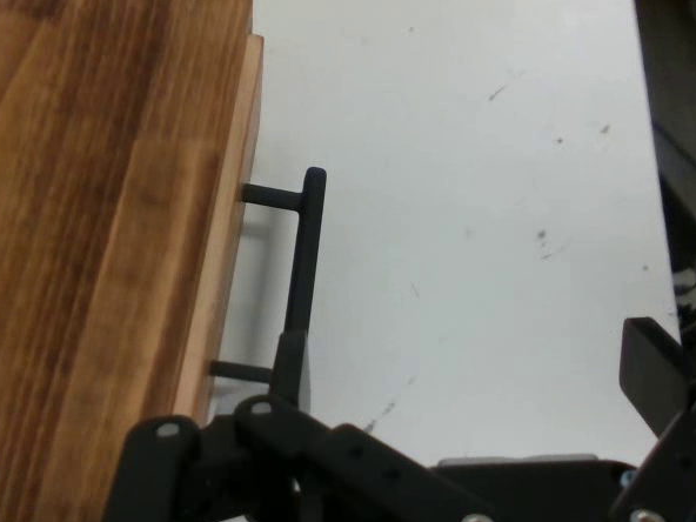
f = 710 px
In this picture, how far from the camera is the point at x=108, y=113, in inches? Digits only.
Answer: 15.6
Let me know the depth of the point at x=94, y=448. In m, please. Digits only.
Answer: 0.323
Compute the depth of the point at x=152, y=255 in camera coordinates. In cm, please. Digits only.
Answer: 36.8
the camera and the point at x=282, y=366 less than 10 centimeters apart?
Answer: No.
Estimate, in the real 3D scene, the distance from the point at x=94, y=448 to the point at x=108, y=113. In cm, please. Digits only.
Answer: 18.3
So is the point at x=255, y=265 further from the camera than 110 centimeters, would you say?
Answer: No.
